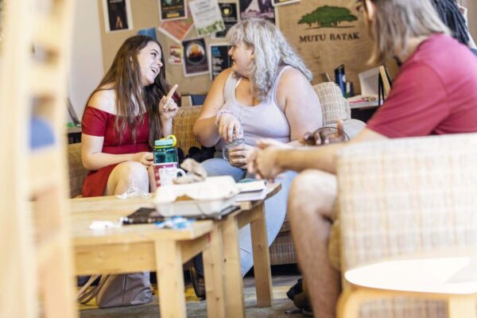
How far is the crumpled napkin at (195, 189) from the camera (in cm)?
203.5
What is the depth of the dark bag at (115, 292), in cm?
323.0
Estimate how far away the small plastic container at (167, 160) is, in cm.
291.6
